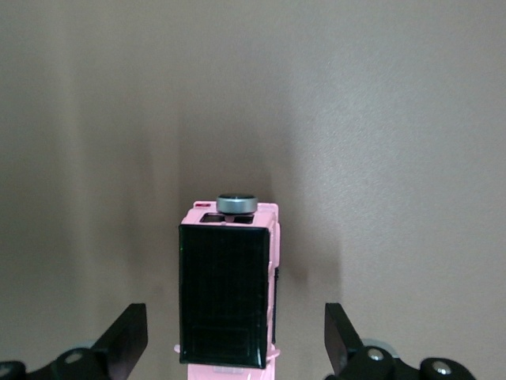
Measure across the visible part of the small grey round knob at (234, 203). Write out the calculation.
Physical size: about 2.1 cm
Endpoints: (217, 203), (257, 203)
Size in pixels = 257 - 217 = 40 px
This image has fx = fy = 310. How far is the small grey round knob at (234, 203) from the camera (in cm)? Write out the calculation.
Distance from the camera = focal length * physical size / size in pixels = 310 * 2.1 / 40 = 16.3 cm
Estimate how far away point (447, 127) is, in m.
0.181
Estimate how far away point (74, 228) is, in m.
0.206
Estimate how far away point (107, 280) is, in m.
0.208
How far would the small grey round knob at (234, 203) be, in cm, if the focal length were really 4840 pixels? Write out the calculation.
Distance from the camera = focal length * physical size / size in pixels = 4840 * 2.1 / 40 = 254.1 cm
